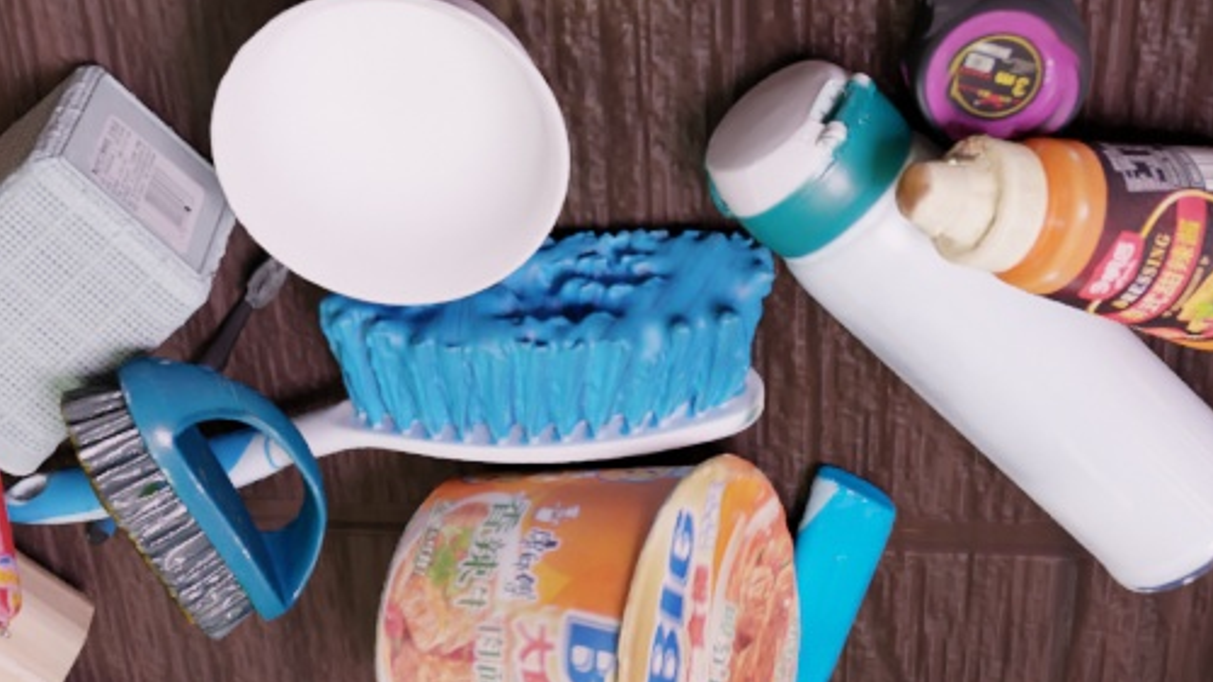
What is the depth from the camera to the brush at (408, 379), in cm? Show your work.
Edges: (6, 495), (763, 402)
Physical size parallel to the image plane ≈ 28.4 cm
Size in pixels = √((763 − 6)² + (495 − 402)²) = 763 px
Focal length ≈ 2230 px
Depth = focal length × physical size / size in pixels = 2230 × 28.4 / 763 = 83.0 cm
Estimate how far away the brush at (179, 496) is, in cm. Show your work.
Edges: (120, 366), (298, 598)
Physical size parallel to the image plane ≈ 10.5 cm
Size in pixels = √((298 − 120)² + (598 − 366)²) = 292 px
Depth = focal length × physical size / size in pixels = 2230 × 10.5 / 292 = 80.2 cm
